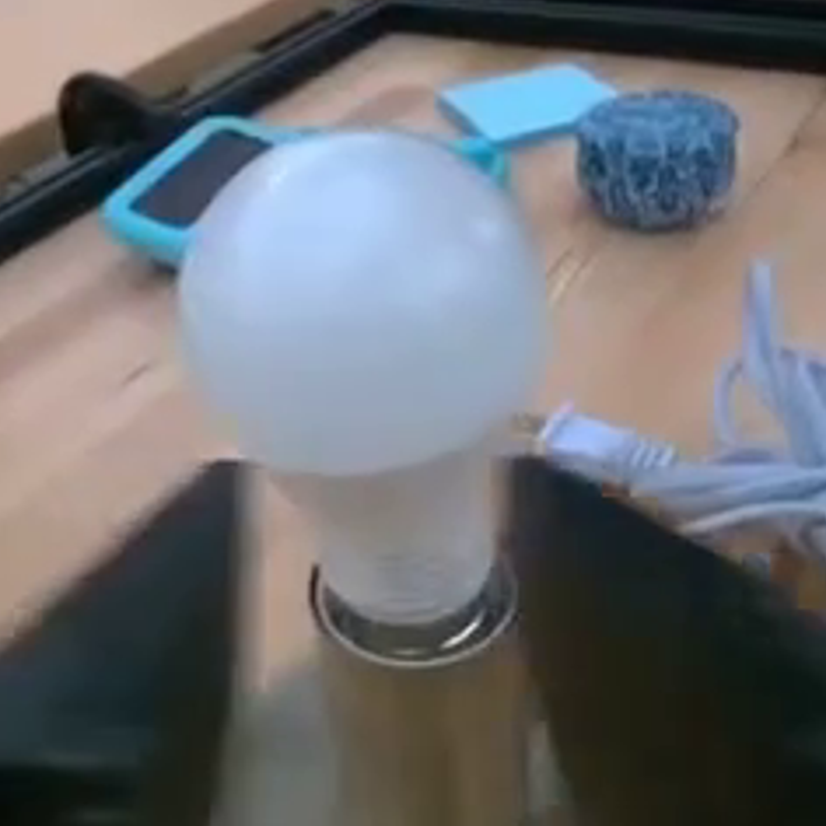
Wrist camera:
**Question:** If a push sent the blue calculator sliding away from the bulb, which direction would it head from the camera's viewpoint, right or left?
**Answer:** left

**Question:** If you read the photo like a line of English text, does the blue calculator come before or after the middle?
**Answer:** before

